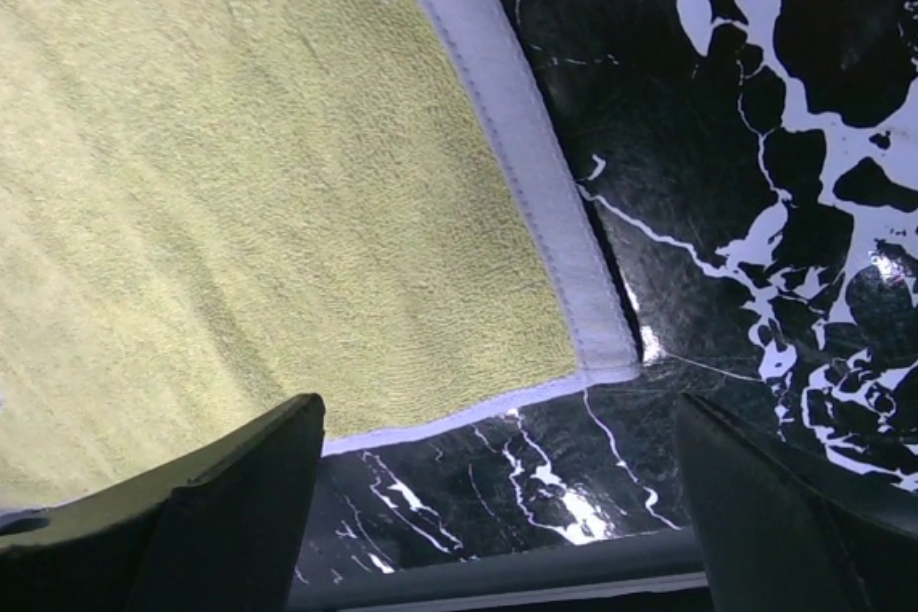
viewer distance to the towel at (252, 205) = 20 cm
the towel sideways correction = 8 cm to the left
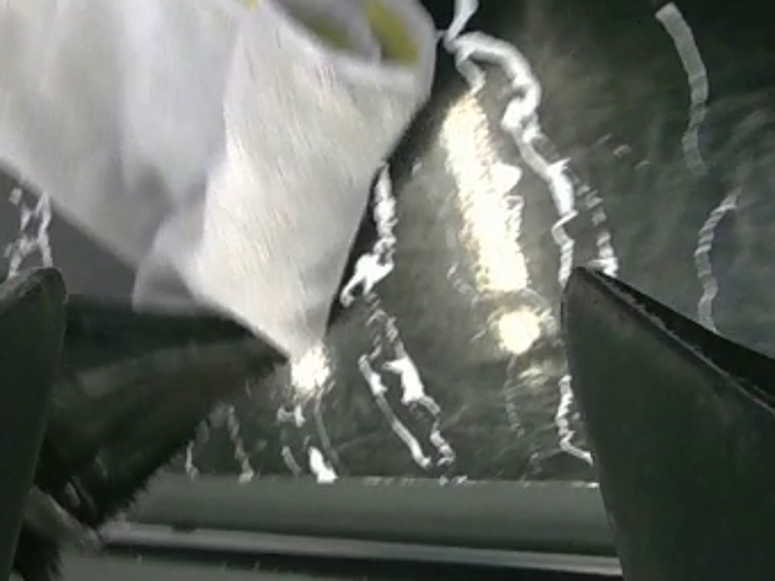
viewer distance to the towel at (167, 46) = 28 cm
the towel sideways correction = 5 cm to the left
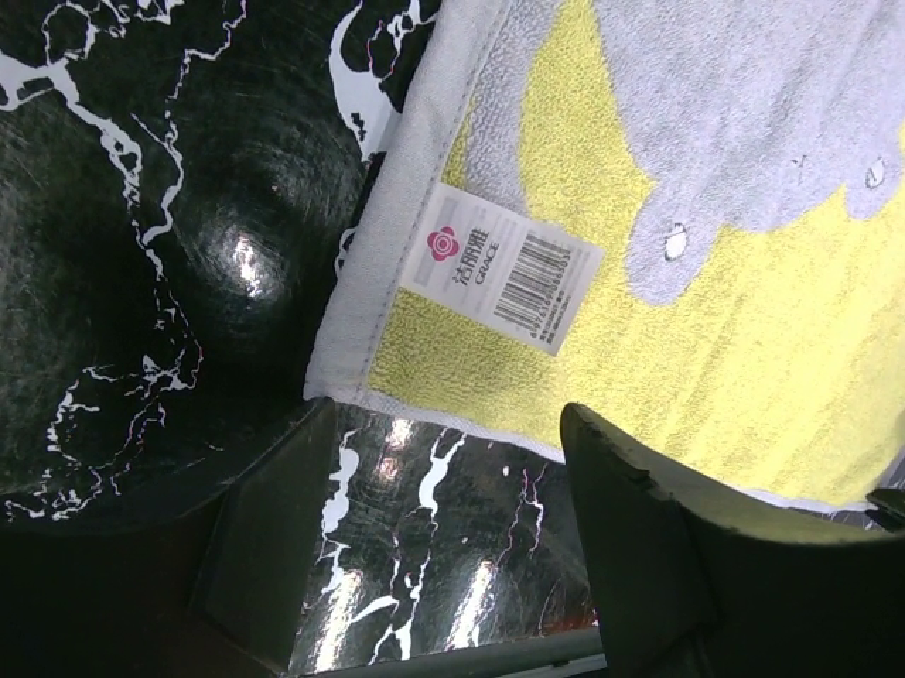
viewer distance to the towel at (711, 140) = 20 cm
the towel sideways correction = 9 cm to the right
